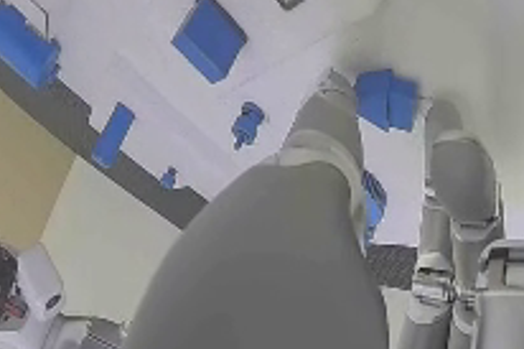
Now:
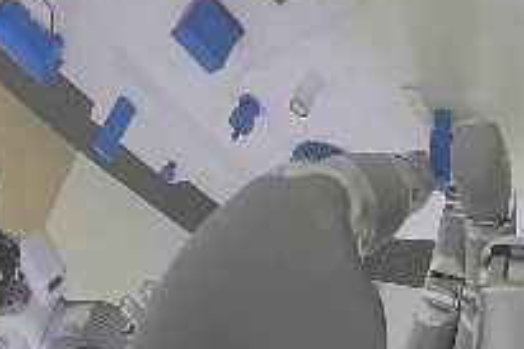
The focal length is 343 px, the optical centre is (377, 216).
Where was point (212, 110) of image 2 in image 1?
[214, 119]
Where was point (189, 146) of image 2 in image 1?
[190, 153]
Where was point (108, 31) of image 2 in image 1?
[106, 37]
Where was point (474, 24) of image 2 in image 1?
[493, 34]
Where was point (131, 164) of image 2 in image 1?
[130, 170]
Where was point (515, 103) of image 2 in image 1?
out of view
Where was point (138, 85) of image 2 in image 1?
[138, 91]
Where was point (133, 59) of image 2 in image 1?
[132, 66]
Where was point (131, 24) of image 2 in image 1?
[129, 30]
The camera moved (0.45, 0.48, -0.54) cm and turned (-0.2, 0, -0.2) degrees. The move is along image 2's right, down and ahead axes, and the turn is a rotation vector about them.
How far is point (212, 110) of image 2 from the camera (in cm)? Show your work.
Same point in image 1: (214, 119)
Lens distortion: too large to triangulate
Depth: about 20.4 cm
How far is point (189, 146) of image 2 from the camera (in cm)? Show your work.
Same point in image 1: (190, 153)
Lens distortion: too large to triangulate
Depth: about 23.7 cm
